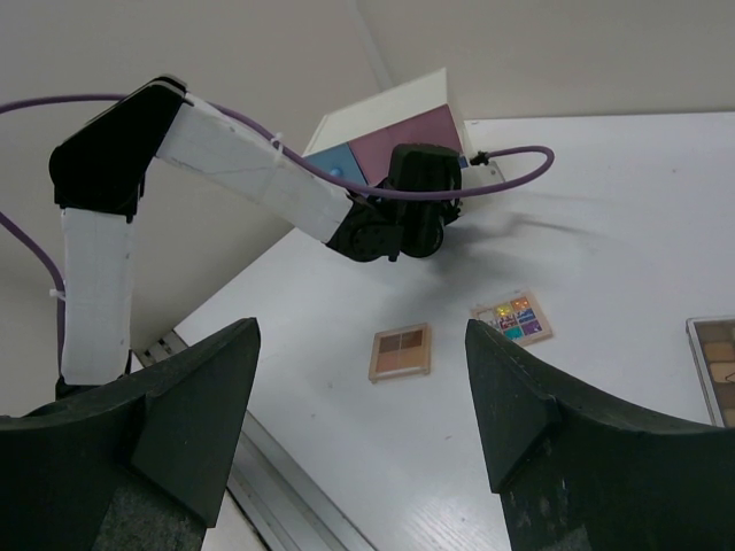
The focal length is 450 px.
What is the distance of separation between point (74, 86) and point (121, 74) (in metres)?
0.07

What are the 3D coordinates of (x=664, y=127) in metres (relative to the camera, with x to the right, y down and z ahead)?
(0.416, -0.209, 0.646)

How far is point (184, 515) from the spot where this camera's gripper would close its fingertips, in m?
0.07

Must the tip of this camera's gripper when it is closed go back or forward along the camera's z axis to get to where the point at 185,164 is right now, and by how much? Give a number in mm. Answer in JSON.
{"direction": "forward", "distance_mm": 236}

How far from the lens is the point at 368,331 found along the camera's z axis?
0.56 meters

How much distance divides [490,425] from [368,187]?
0.37 m

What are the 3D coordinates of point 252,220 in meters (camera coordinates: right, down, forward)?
(-0.248, -0.101, 0.889)

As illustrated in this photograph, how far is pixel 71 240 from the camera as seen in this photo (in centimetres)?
38.0

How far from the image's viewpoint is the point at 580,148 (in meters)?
0.69

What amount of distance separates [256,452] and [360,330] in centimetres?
18.5

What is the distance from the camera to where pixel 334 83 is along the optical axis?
0.94 m

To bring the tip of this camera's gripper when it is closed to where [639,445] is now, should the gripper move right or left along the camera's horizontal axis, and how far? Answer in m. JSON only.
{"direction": "right", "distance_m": 0.036}

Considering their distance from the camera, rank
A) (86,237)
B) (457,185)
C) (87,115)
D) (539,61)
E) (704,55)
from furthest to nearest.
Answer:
(539,61)
(87,115)
(704,55)
(457,185)
(86,237)

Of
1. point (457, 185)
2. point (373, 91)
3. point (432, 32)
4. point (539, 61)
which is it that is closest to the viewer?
point (457, 185)

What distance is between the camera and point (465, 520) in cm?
34.8

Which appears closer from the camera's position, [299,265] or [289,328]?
[289,328]

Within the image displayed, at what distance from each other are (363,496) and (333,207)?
0.888ft

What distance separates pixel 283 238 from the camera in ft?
3.08

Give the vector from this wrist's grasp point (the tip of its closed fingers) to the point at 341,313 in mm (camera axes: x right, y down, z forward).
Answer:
(-43, 37, 465)

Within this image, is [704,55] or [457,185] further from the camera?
[704,55]

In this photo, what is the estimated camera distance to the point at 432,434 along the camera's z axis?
1.369 feet

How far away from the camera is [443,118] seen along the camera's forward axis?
60.0cm

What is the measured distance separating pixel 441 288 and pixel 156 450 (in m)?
0.50

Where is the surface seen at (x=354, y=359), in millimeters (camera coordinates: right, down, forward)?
(-28, 104, 535)

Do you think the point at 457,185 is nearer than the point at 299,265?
Yes

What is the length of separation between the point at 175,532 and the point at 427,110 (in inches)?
23.08

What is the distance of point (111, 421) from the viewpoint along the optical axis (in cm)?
6.9
